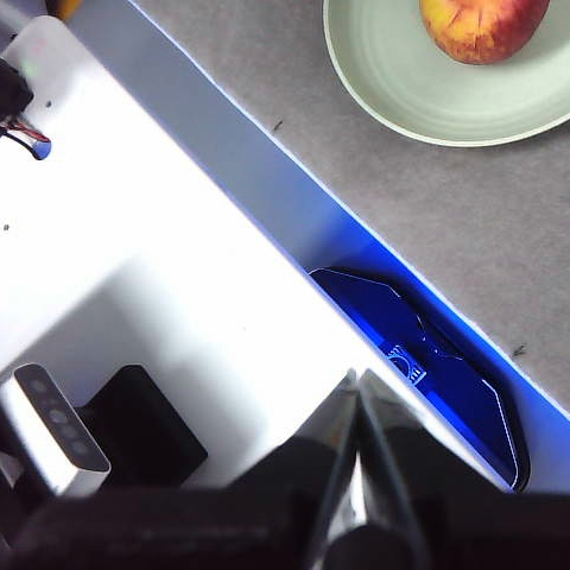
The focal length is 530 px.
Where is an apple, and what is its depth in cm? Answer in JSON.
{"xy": [483, 25], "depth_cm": 29.0}
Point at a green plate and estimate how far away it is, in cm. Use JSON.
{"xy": [422, 90], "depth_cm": 34.3}
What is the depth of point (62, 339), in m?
0.399
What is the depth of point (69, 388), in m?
0.392
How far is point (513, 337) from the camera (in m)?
0.310
